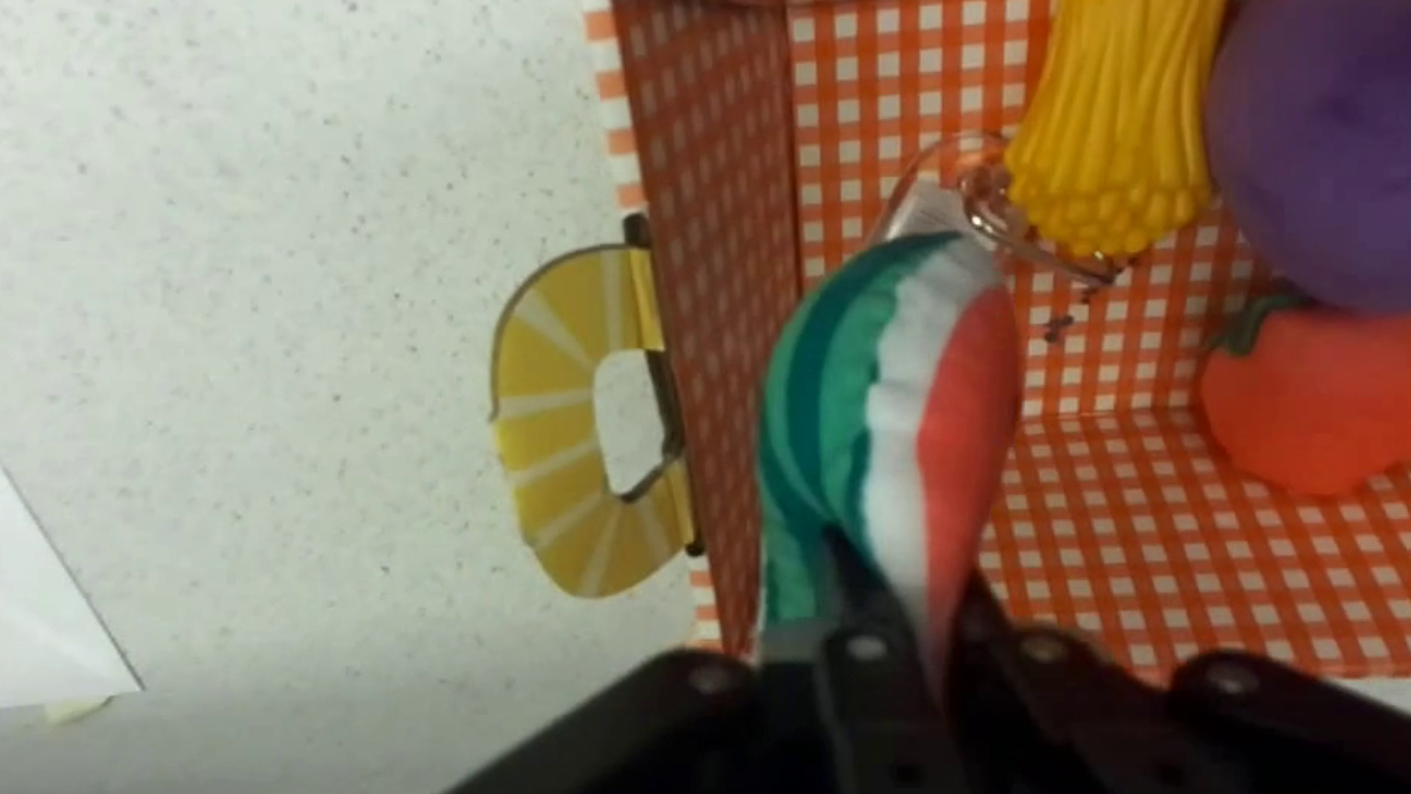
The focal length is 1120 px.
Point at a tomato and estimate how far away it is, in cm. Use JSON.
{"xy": [1324, 402], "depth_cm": 28.5}
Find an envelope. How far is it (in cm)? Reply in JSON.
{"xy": [9, 579], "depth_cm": 41.3}
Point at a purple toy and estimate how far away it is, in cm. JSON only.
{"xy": [1398, 124], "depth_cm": 22.4}
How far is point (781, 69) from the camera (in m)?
0.29
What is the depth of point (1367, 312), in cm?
25.8
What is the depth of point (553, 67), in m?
0.30
